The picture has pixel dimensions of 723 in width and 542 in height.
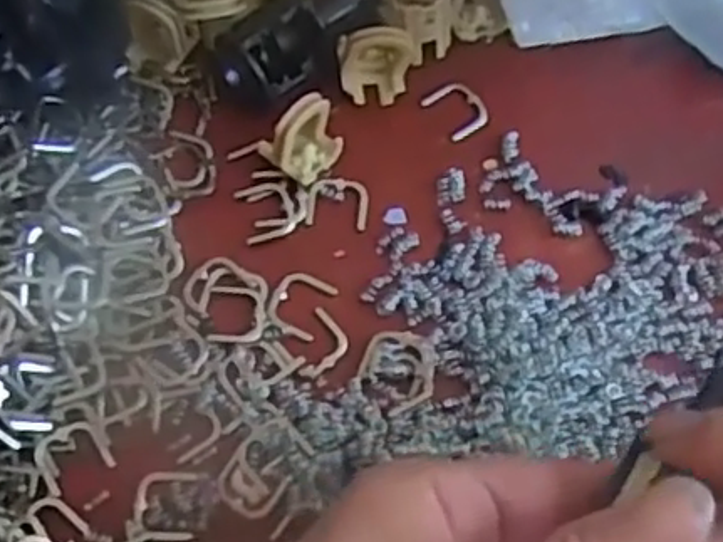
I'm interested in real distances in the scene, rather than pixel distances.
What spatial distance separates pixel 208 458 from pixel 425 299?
78 mm

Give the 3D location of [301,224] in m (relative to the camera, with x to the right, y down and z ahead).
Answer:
(-0.019, -0.014, 0.306)

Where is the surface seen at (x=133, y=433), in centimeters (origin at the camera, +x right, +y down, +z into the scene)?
(-6.4, 4.6, 27.9)

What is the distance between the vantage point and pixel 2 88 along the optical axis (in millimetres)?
284

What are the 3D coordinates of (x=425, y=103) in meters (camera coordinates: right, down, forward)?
(0.021, -0.055, 0.323)

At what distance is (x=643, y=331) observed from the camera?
0.947 ft

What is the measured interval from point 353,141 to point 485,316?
0.072m

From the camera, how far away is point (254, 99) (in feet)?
1.056

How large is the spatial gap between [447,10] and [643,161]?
8.0 centimetres

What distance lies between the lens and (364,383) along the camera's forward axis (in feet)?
0.930

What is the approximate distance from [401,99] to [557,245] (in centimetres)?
7.0

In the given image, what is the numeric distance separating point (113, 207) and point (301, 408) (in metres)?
0.084

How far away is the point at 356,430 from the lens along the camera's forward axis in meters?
0.274

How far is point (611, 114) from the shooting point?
321 mm

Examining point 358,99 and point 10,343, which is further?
point 358,99

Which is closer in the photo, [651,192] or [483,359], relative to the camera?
[483,359]

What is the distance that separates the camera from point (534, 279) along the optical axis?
0.296 meters

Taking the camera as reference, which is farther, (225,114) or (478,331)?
(225,114)

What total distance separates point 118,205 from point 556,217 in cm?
13.4

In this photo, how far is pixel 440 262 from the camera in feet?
0.980

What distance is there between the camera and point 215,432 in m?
0.280
